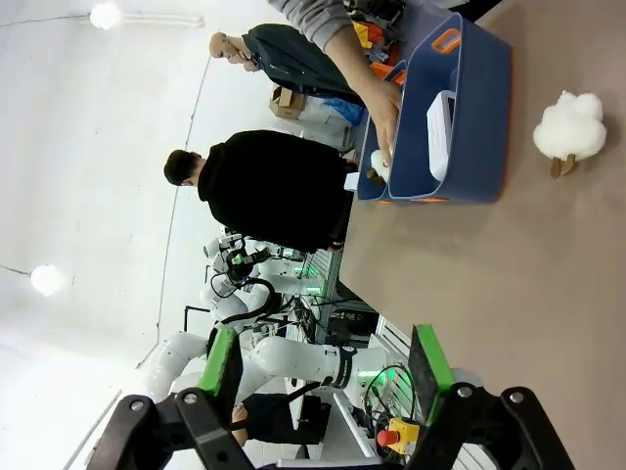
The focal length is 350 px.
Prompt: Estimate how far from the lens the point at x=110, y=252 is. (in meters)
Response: 4.454

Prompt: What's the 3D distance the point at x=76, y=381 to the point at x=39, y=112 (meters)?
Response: 3.838

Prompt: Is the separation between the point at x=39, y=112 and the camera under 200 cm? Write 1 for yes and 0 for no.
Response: 0

